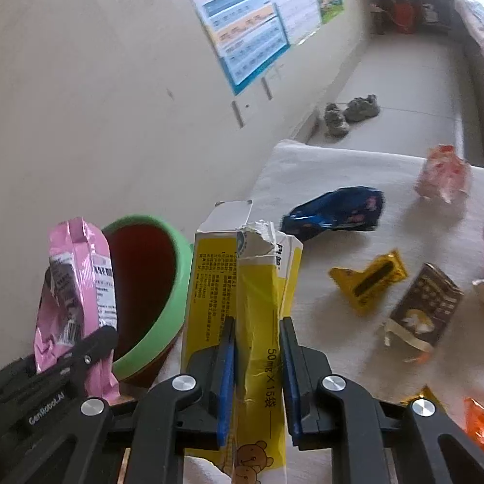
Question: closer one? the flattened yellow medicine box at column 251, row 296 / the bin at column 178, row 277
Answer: the flattened yellow medicine box

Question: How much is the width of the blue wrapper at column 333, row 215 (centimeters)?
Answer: about 4.2 cm

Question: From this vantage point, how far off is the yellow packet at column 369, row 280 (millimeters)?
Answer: about 252 mm

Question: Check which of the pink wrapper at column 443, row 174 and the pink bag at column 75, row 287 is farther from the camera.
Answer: the pink wrapper

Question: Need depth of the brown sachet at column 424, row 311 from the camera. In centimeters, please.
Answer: about 22.6 cm

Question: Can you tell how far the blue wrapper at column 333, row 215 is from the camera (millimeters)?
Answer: about 311 mm

